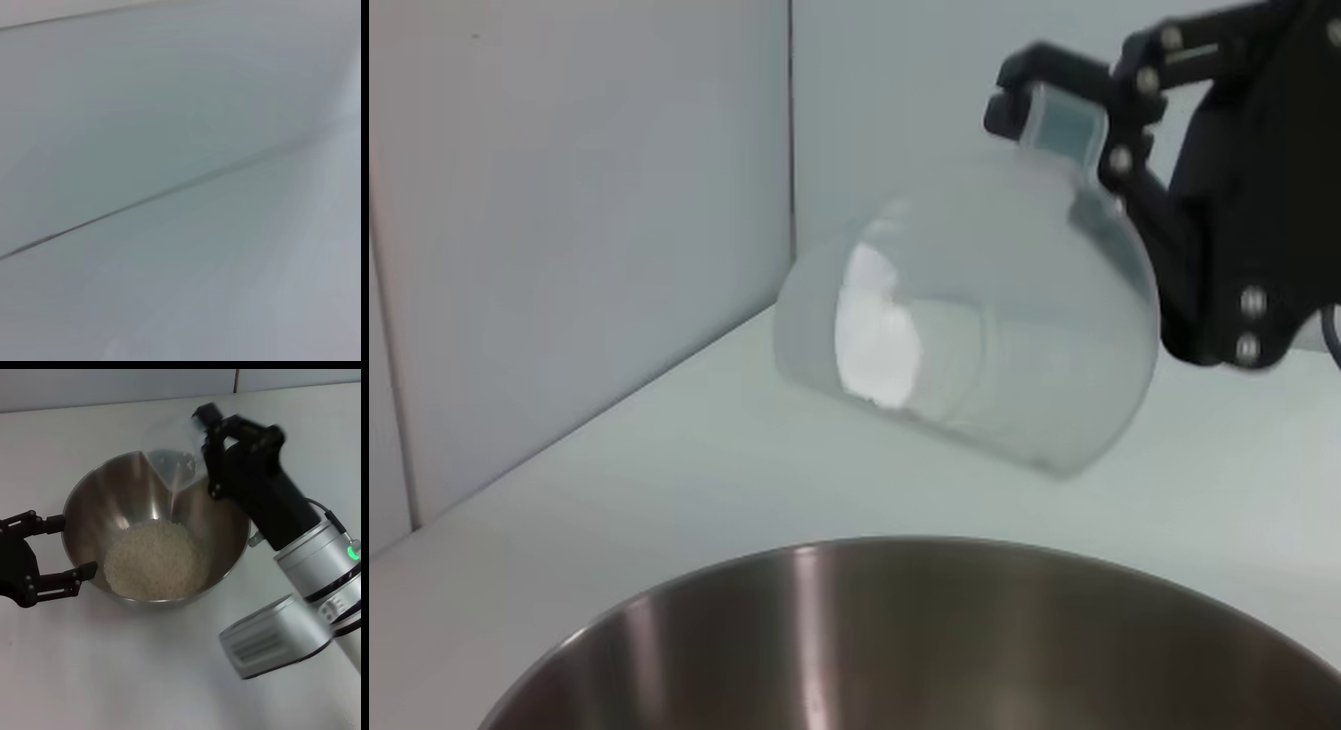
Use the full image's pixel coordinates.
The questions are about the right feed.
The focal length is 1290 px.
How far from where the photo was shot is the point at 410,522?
0.564 meters

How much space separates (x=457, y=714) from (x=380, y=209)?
0.668ft

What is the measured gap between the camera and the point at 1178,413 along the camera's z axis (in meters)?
0.691

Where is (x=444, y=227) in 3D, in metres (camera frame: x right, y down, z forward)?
(-0.177, -0.060, 0.554)

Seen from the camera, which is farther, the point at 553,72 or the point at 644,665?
the point at 553,72

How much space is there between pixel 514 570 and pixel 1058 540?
234mm

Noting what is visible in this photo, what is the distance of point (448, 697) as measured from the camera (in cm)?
45.8

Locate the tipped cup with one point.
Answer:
(969, 333)

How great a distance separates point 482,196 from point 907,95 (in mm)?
332

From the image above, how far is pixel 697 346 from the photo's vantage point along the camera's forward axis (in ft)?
2.565

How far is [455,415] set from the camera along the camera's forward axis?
580 millimetres

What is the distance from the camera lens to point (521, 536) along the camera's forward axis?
1.857ft

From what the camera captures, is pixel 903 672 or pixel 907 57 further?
pixel 907 57

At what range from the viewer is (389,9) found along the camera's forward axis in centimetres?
50.5

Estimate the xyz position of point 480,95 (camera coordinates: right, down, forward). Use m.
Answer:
(-0.163, -0.118, 0.562)

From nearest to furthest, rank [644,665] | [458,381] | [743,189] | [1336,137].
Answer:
[1336,137] < [644,665] < [458,381] < [743,189]

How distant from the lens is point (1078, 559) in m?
0.384

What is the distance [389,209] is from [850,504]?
23.8cm
